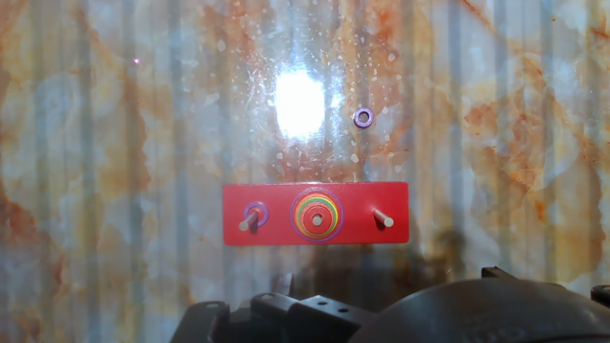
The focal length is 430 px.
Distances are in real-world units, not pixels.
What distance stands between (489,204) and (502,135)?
0.069m

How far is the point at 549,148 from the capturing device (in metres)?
0.422

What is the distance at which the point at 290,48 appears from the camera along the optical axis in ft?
1.397

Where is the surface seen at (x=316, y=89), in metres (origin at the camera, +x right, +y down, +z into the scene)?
(0.011, -0.081, 0.426)

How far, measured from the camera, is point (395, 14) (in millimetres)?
423

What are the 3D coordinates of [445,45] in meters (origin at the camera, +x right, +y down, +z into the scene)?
(0.137, -0.123, 0.422)

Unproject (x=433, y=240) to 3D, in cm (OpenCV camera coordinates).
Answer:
(12.6, 6.8, 42.6)

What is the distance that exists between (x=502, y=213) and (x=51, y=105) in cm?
45.5

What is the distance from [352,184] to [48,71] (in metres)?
0.317

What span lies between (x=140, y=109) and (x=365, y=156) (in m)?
0.226

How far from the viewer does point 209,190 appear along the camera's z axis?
16.93 inches

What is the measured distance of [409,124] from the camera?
42.4 centimetres

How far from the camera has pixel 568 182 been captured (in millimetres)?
422

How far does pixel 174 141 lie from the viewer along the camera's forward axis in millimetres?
430

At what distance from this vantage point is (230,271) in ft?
1.414

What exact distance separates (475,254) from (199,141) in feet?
0.964

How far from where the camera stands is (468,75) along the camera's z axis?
0.422 meters
